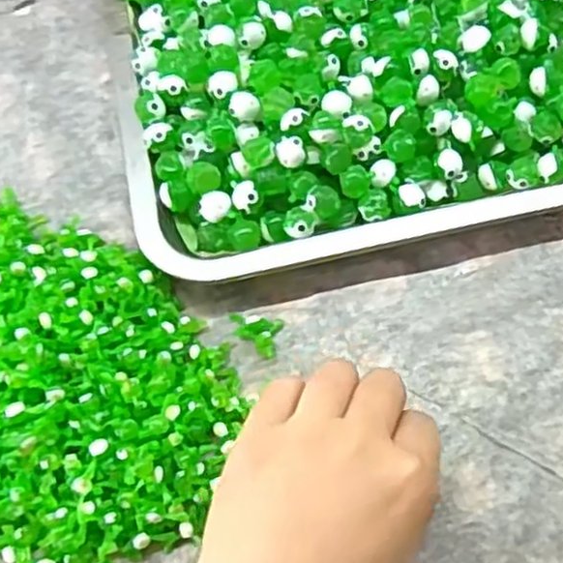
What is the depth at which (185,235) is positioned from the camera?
357 mm

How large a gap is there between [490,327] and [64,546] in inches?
8.13

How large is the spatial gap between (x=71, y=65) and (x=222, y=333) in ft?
0.608

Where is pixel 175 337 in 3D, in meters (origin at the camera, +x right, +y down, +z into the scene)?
(-0.047, 0.026, 0.337)

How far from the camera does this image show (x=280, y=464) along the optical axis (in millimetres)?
239

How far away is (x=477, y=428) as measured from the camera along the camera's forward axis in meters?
0.312

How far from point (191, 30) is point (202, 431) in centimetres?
20.3

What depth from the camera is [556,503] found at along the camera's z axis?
0.292 m

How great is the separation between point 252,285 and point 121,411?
86mm

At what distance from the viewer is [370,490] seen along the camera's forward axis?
8.97 inches

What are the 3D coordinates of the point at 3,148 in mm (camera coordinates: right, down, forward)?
(-143, -69, 402)

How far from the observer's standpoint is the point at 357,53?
36.4 centimetres

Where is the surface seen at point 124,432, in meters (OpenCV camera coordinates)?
(-0.064, 0.063, 0.308)

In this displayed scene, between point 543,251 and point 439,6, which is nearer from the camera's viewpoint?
point 543,251

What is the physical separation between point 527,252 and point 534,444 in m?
0.097

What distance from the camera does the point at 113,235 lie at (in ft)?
1.228

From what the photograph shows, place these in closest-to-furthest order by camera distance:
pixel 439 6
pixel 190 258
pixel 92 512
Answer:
pixel 92 512, pixel 190 258, pixel 439 6

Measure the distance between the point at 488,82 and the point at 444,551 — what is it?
0.725 feet

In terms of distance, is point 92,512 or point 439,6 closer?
point 92,512

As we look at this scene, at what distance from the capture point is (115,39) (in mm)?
399

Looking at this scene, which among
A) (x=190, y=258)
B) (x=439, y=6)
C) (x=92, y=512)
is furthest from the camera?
(x=439, y=6)

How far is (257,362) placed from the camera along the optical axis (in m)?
0.338

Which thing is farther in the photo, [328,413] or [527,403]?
[527,403]
